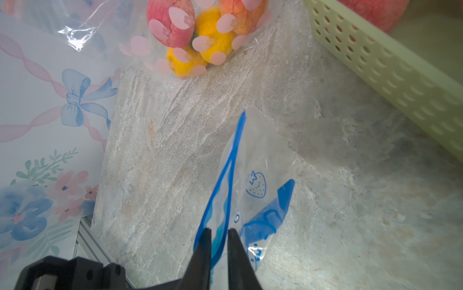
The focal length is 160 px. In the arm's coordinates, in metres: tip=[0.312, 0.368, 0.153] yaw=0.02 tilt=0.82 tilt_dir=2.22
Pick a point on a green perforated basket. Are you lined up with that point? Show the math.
Green perforated basket: pixel (376, 62)
Spot straight below the gripper: (279, 204)
Gap right in the picture ≈ 0.095 m
Gap up in the picture ≈ 0.119 m
Picture right, in the arm's axes = (cos(yaw), sin(yaw)) = (cos(0.02), sin(0.02)) = (1.000, 0.020)
Picture up, in the arm's axes = (-sin(yaw), cos(yaw)) = (-0.020, 1.000)
Move = gap right × picture right + gap up × picture up = 0.095 × (1.000, 0.020) + 0.119 × (-0.020, 1.000) = (0.093, 0.121) m
New position = tip + move = (0.312, 0.368) + (0.093, 0.121) = (0.405, 0.489) m
Distance to move = √(0.093² + 0.121²) = 0.153 m
Lined up (within 0.02 m)? 0.153 ≥ 0.02, so no
